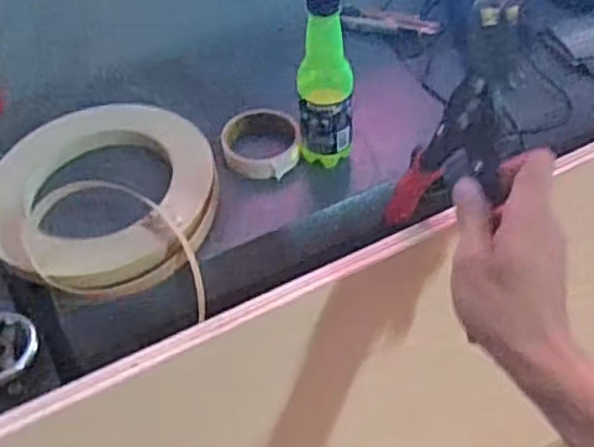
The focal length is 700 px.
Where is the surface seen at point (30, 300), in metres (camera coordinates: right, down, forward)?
(-0.267, 0.077, 0.711)

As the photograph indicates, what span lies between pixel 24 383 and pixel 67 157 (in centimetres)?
23.6

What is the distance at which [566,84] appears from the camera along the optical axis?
84.2 cm

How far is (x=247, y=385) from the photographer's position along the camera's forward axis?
85.1cm

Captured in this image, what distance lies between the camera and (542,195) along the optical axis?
0.432 m

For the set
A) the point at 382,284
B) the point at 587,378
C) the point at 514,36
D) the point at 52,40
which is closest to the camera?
the point at 587,378

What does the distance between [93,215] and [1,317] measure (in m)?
0.123

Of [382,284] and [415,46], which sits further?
[415,46]

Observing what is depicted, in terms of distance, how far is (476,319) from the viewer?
41.4 cm

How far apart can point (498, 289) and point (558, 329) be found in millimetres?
42

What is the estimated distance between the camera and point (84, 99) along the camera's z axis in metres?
1.134

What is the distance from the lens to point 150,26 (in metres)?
1.165

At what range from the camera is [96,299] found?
2.182 ft

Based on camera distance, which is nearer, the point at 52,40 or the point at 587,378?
the point at 587,378

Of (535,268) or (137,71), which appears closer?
(535,268)

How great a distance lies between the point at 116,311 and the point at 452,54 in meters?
0.517

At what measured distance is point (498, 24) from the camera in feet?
2.842

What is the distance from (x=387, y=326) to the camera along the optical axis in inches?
23.10

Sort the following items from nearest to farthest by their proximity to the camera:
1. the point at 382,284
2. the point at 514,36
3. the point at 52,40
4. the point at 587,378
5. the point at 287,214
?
the point at 587,378 < the point at 382,284 < the point at 287,214 < the point at 514,36 < the point at 52,40

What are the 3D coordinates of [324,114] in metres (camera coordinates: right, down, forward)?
(0.028, -0.111, 0.707)

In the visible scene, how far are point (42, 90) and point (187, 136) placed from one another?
440 millimetres

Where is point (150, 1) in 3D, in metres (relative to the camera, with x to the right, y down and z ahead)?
(-0.239, -0.362, 1.156)

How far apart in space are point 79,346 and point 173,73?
0.657 meters
